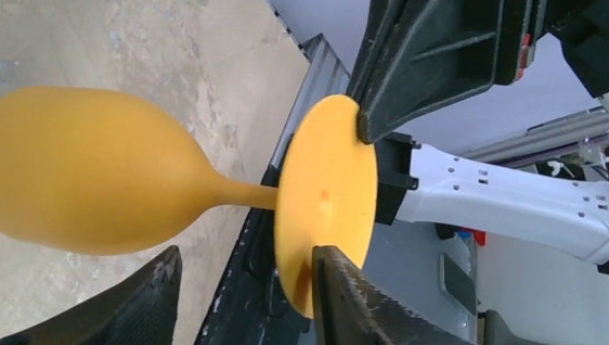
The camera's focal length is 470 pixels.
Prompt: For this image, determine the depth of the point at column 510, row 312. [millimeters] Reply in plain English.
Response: Looking through the camera, the point at column 510, row 312 is about 2561 millimeters away.

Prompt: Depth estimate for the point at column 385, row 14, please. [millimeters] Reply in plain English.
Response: Looking through the camera, the point at column 385, row 14 is about 178 millimeters away.

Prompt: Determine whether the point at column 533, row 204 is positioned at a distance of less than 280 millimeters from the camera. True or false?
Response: False.

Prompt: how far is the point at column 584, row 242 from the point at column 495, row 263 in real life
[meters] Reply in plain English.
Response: From the point at column 495, row 263 to the point at column 584, row 242 it is 2.627 meters.

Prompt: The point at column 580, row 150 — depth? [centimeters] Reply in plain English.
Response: From the viewpoint of this photo, the point at column 580, row 150 is 66.5 centimeters away.

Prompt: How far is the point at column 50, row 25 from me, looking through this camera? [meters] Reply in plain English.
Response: From where the picture was taken, the point at column 50, row 25 is about 0.351 meters away.

